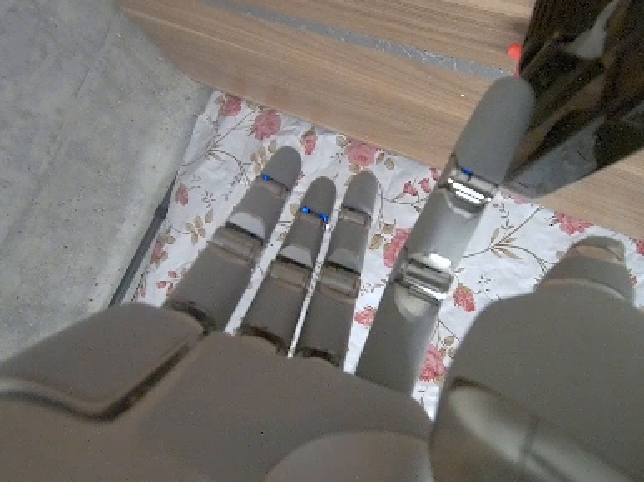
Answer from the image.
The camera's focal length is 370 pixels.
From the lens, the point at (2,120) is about 579 millimetres away.
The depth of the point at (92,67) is 662 millimetres.
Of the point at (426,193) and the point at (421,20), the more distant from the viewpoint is the point at (426,193).
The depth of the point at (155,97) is 780 millimetres.
